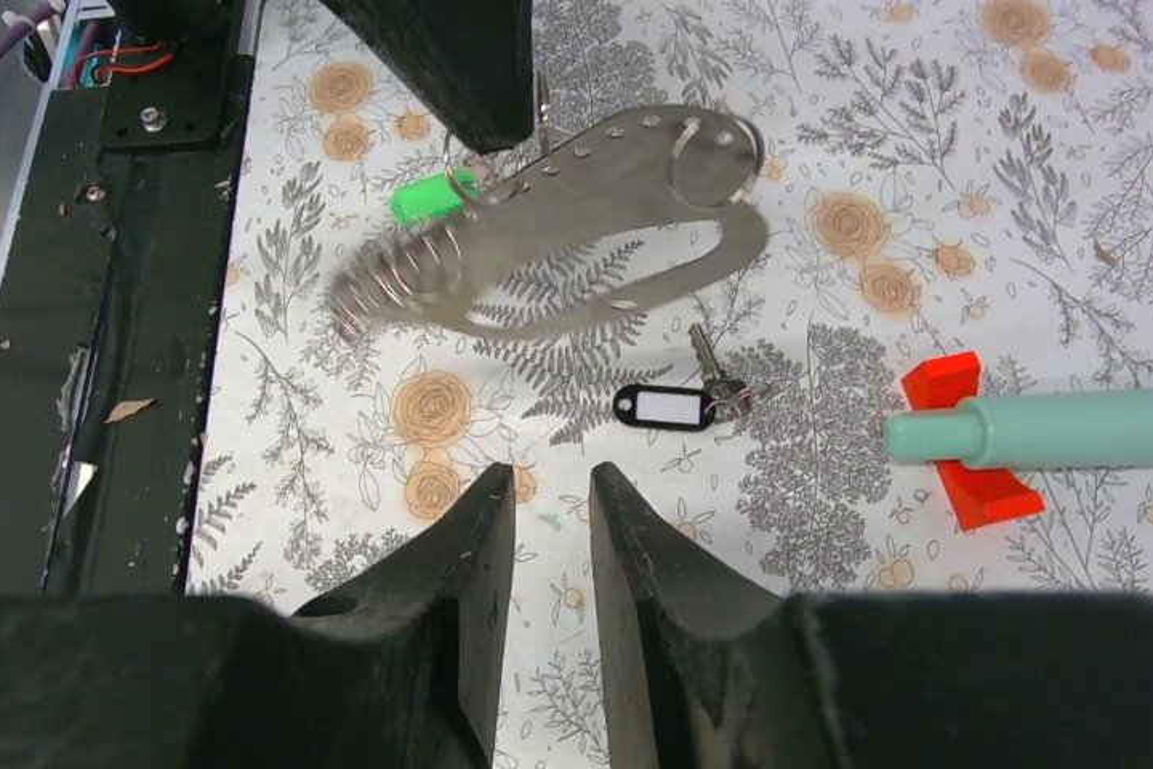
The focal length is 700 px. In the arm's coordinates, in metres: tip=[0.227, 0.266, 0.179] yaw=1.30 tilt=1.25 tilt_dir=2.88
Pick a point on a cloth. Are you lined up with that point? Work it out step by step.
Cloth: at (988, 193)
Spot straight below the gripper: (572, 575)
Gap right in the picture ~ 0.228 m
Gap up in the picture ~ 0.195 m
Picture right, in the arm's axes = (cos(yaw), sin(yaw)) = (cos(1.30), sin(1.30)) = (0.267, 0.964)
Picture up, in the arm's axes = (-sin(yaw), cos(yaw)) = (-0.964, 0.267)
Move = gap right * picture right + gap up * picture up = 0.228 * (0.267, 0.964) + 0.195 * (-0.964, 0.267) = (-0.127, 0.272) m
Goal = tip + move = (0.227, 0.266) + (-0.127, 0.272) = (0.100, 0.538) m
Length of the move = sqrt((-0.127)**2 + 0.272**2) = 0.300 m
Lined up (within 0.02 m)? 0.300 >= 0.02, so no
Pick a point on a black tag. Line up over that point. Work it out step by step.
Black tag: at (654, 407)
Spot straight below the gripper: (572, 575)
Gap right in the picture ~ 0.041 m
Gap up in the picture ~ 0.077 m
Picture right, in the arm's axes = (cos(yaw), sin(yaw)) = (cos(1.30), sin(1.30)) = (0.267, 0.964)
Picture up, in the arm's axes = (-sin(yaw), cos(yaw)) = (-0.964, 0.267)
Move = gap right * picture right + gap up * picture up = 0.041 * (0.267, 0.964) + 0.077 * (-0.964, 0.267) = (-0.063, 0.060) m
Goal = tip + move = (0.227, 0.266) + (-0.063, 0.060) = (0.164, 0.326) m
Length of the move = sqrt((-0.063)**2 + 0.060**2) = 0.087 m
Lined up before the move (within 0.02 m)? 0.087 >= 0.02, so no
